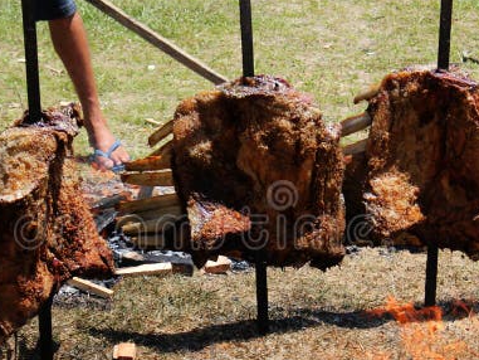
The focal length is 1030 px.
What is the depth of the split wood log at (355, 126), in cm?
489.1
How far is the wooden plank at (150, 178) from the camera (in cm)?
534.0
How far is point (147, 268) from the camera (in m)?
5.492
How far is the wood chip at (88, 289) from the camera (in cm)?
528.9
